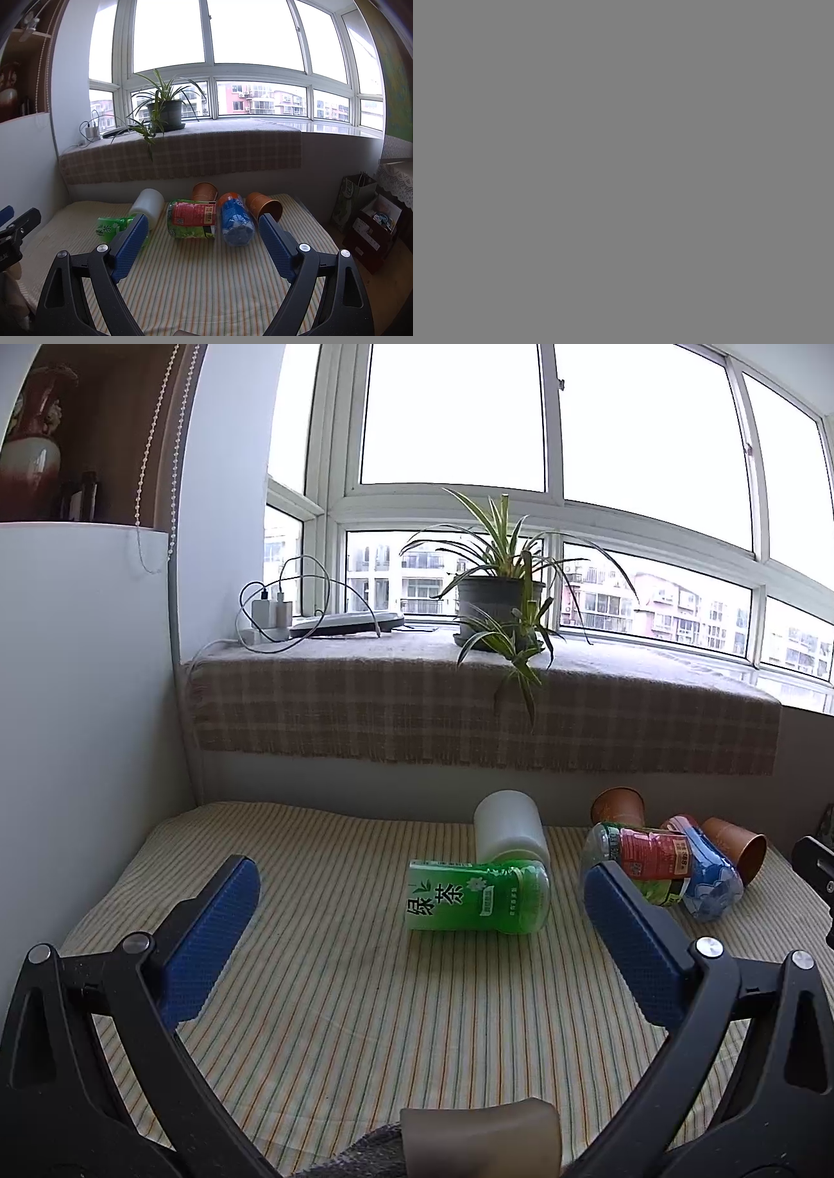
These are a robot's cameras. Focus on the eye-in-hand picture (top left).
object width the blue bottle seen at <236, 224> = 6.1 cm
measured depth of the red-labelled bottle seen at <192, 219> = 29.1 cm
